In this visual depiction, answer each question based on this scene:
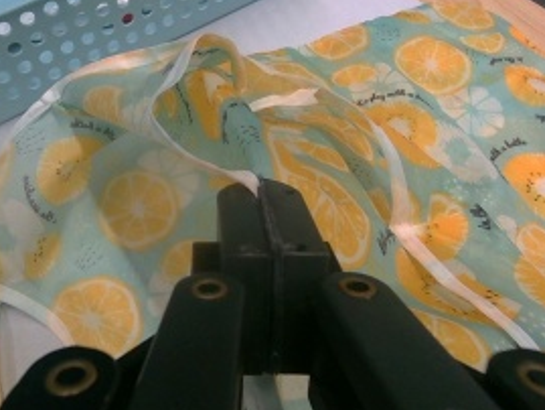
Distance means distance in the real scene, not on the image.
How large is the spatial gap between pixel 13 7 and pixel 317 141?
18.5 centimetres

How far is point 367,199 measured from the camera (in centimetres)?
25.6

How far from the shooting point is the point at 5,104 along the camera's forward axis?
270 mm

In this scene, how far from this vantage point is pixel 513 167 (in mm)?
285

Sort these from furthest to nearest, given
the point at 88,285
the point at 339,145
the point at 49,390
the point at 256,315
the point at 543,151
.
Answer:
the point at 543,151 → the point at 339,145 → the point at 88,285 → the point at 256,315 → the point at 49,390

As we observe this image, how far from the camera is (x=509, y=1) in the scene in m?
0.393

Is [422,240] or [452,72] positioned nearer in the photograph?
[422,240]

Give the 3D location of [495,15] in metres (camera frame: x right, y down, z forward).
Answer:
(0.180, -0.155, 0.380)

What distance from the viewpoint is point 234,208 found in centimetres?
10.6

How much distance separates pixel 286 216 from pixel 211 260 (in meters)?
0.019

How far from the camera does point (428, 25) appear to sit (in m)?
0.335

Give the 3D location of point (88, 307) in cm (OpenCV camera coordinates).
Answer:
(-9.9, 5.5, 22.7)

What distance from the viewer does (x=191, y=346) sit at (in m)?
0.060

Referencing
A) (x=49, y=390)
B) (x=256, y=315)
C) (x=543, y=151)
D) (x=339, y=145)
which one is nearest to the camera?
(x=49, y=390)

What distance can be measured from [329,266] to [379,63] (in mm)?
260

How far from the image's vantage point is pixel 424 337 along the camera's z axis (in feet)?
0.212

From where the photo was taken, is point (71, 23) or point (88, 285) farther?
point (71, 23)

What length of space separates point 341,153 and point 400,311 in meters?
0.190

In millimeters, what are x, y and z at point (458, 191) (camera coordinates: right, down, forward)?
(109, -8, 276)

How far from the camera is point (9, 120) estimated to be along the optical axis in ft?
0.935

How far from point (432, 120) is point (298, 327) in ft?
0.789

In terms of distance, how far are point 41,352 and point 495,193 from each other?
27.0 centimetres

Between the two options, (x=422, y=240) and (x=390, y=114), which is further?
(x=390, y=114)
